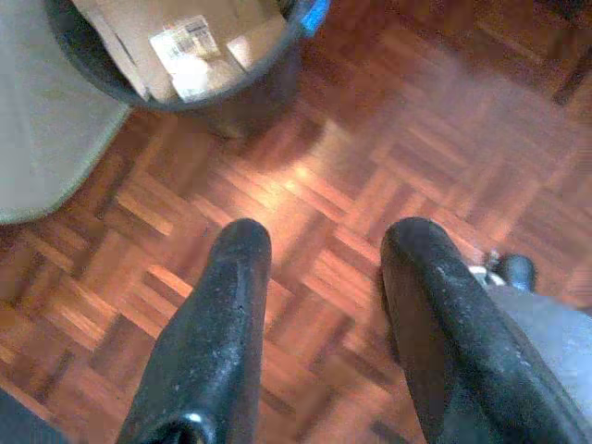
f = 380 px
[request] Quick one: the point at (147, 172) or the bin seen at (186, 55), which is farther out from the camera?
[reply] point at (147, 172)
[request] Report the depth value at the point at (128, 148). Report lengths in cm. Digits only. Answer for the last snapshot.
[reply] 65.3
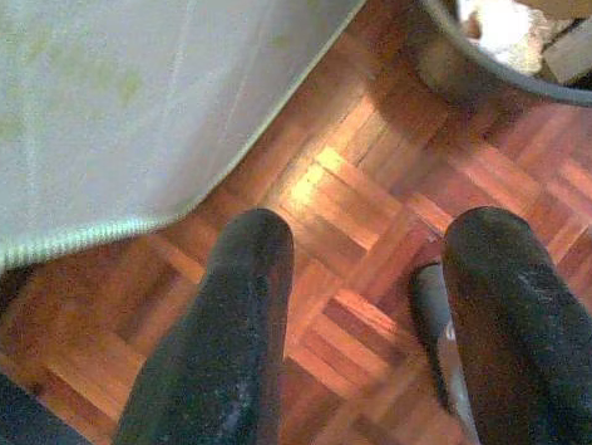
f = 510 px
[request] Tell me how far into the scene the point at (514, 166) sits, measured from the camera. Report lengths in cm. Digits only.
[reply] 58.2
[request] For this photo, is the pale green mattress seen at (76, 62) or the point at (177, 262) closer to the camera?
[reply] pale green mattress seen at (76, 62)
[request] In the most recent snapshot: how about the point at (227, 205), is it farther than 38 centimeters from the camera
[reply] Yes
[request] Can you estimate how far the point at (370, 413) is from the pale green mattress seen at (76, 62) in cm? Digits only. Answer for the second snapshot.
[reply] 53.7
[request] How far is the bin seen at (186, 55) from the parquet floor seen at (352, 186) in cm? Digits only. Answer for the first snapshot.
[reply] 32.2
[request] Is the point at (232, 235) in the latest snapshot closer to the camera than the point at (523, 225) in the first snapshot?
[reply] Yes
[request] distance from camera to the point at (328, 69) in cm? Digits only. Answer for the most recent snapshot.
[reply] 59.4
